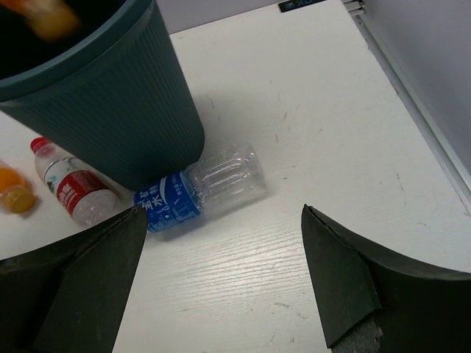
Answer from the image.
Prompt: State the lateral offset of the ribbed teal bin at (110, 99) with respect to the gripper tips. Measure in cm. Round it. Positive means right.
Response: -11

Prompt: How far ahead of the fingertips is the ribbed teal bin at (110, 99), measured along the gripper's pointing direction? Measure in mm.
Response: 141

